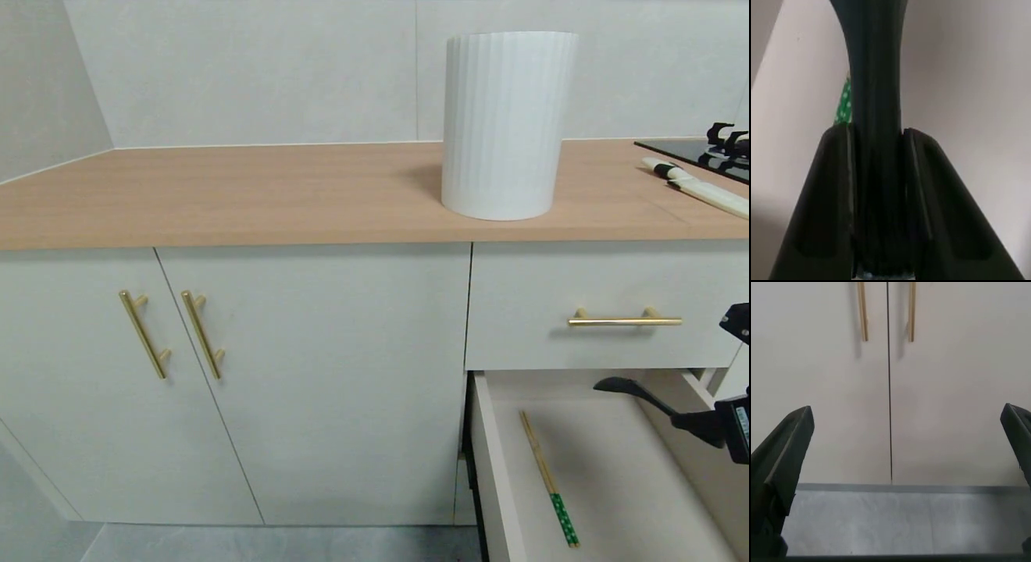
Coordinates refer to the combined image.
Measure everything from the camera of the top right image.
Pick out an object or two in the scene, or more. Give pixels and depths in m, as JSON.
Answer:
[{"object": "spoon", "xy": [869, 68], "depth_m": 0.132}]

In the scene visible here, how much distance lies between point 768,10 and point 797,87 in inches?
3.12

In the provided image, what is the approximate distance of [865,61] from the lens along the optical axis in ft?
0.43

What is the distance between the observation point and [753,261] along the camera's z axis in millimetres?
378

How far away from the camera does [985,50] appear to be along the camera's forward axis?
0.41 metres

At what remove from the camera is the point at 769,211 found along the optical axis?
1.258ft

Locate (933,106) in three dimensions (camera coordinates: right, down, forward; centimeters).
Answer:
(4.0, -3.3, 39.6)

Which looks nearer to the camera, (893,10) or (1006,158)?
(893,10)

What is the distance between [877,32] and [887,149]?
0.04 m

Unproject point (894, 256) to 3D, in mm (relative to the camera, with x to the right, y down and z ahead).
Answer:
(1, 33, 110)

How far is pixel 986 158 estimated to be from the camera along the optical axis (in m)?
0.39

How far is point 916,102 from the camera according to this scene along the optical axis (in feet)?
1.30

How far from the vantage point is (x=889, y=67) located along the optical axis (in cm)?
13.6

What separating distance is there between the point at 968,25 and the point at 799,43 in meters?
0.17

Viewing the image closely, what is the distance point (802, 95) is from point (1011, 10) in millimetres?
227

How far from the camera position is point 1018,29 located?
40.7cm

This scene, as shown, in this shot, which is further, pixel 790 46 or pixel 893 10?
pixel 790 46
